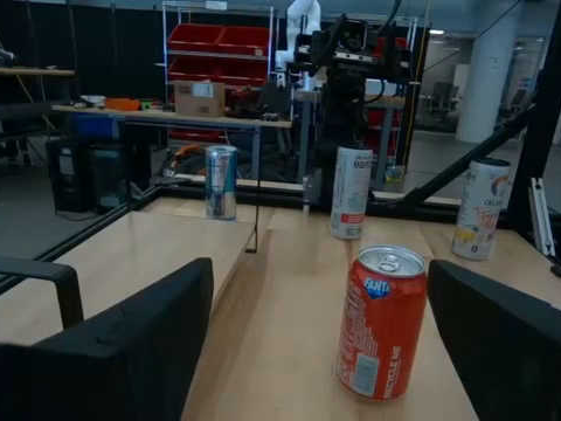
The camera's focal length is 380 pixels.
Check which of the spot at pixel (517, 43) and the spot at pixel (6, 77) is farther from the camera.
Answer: the spot at pixel (517, 43)
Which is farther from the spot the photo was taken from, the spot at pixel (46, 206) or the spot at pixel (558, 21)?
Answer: the spot at pixel (46, 206)
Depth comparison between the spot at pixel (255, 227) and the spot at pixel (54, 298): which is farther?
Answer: the spot at pixel (255, 227)
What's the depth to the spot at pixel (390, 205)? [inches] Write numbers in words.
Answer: thirty inches
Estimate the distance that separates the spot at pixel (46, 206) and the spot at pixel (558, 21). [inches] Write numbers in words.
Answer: one hundred forty-four inches
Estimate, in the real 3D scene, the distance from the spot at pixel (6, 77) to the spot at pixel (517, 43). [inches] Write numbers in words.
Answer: two hundred nineteen inches
